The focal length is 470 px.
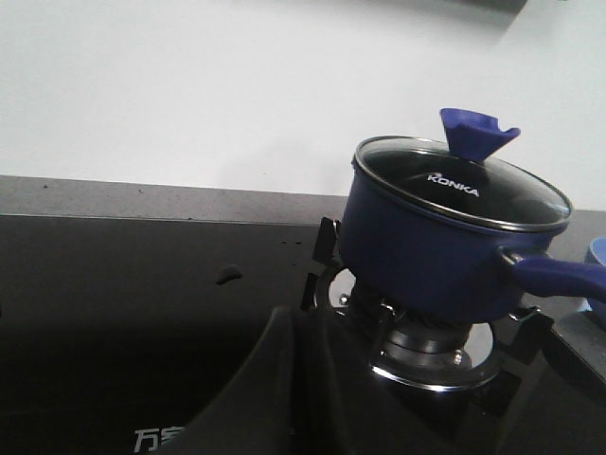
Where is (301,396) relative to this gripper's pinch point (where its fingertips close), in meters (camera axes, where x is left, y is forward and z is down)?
(0.000, 0.001, 0.014)

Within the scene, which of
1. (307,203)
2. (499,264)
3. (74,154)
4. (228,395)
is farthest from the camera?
(307,203)

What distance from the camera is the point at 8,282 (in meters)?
0.384

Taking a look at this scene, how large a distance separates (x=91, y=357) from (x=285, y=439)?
1.032ft

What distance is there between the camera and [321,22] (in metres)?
0.550

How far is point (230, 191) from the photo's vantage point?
608 millimetres

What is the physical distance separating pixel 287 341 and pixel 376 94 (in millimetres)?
555

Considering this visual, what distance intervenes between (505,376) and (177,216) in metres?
0.361

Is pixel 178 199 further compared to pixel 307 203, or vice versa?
pixel 307 203

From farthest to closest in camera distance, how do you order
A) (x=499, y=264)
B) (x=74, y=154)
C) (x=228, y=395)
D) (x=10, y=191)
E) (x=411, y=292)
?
(x=74, y=154), (x=10, y=191), (x=411, y=292), (x=499, y=264), (x=228, y=395)

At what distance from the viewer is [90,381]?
0.315 metres

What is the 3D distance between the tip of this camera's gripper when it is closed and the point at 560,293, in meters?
0.209

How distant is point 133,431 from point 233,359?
8.6cm

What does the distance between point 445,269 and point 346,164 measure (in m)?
0.350

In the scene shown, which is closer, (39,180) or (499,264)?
(499,264)

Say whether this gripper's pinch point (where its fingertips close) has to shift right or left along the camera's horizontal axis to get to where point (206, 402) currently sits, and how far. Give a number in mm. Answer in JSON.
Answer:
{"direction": "left", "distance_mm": 65}

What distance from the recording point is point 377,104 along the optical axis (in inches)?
24.31

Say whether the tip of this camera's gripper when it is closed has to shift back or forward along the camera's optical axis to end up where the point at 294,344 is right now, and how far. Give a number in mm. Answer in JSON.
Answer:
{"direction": "back", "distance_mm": 22}

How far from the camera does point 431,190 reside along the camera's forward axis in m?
0.311

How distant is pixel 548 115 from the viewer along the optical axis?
69.9cm

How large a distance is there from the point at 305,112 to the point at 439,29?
19.8 centimetres

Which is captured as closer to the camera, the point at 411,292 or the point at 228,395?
the point at 228,395

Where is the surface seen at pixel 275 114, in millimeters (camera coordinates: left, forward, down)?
(36, 584, -118)

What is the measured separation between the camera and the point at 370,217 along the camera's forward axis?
1.130ft

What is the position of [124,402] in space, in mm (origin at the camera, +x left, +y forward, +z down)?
(116, 305, 125)

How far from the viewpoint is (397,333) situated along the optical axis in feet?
1.225

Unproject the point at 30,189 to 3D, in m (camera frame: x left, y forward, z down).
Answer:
(0.299, 0.518, -0.022)
